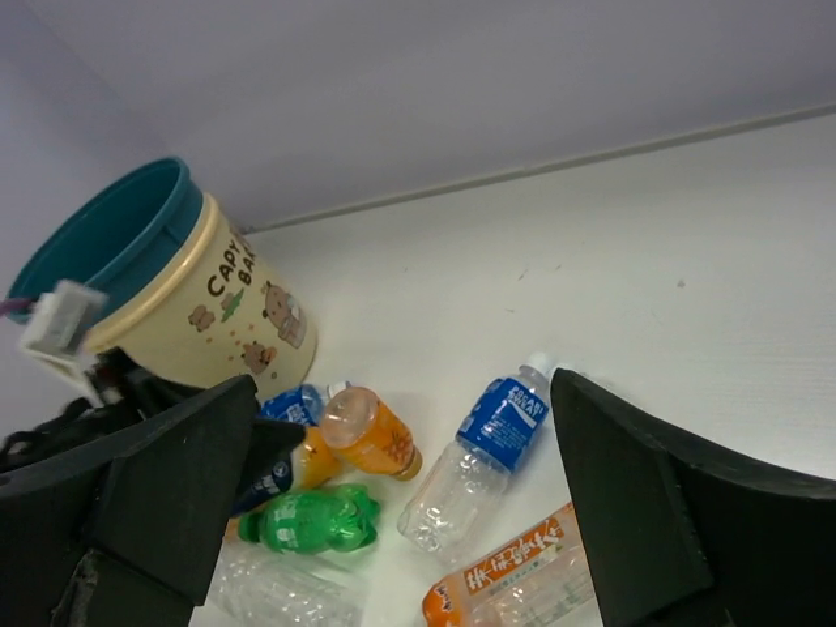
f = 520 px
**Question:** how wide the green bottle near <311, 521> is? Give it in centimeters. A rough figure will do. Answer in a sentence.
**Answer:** The width of the green bottle near <311, 521> is 6 cm.

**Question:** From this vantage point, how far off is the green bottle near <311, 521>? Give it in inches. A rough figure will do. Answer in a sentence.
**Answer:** From the viewpoint of this photo, the green bottle near <311, 521> is 19 in away.

